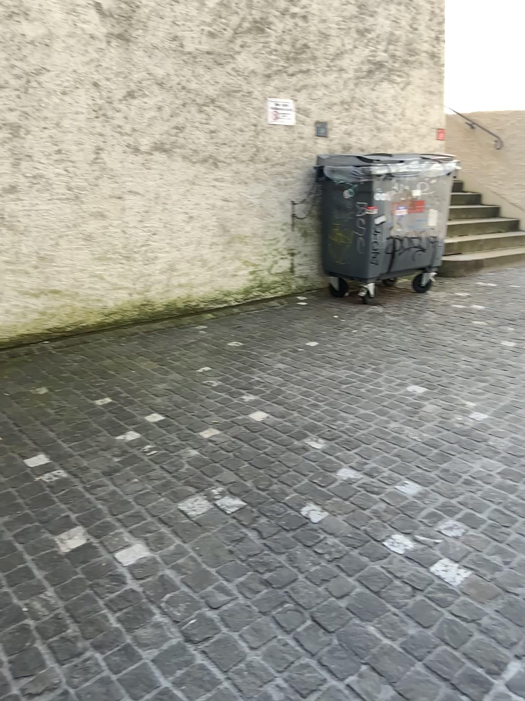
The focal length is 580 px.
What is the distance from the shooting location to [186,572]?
1.96 metres

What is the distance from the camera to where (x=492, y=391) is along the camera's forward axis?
3.43 meters

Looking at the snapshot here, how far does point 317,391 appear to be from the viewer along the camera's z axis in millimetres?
3436

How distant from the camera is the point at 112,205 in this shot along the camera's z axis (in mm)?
4492

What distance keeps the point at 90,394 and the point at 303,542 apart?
1.82 meters

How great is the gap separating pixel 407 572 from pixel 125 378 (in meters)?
2.25

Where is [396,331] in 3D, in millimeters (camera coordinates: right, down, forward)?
(1052, -135, 4617)

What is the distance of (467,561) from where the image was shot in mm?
2000

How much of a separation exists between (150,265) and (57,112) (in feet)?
4.27

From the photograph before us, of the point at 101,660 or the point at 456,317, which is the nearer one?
the point at 101,660

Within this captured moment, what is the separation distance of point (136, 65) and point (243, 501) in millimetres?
3541

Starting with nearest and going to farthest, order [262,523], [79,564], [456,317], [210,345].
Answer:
[79,564]
[262,523]
[210,345]
[456,317]

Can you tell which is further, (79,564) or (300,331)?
(300,331)

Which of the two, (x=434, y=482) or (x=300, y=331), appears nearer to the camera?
(x=434, y=482)

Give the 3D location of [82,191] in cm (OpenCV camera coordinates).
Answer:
(-135, -116, 434)

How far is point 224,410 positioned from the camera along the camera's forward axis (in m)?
3.19

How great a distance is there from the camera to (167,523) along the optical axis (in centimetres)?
223

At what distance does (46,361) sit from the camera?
4004 millimetres

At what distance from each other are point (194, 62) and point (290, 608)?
429cm

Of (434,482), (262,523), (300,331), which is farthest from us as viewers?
(300,331)

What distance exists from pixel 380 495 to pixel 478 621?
683mm

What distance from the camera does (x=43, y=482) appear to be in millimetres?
2514

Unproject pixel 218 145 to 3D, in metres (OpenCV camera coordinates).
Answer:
(-0.38, -1.73, 4.96)
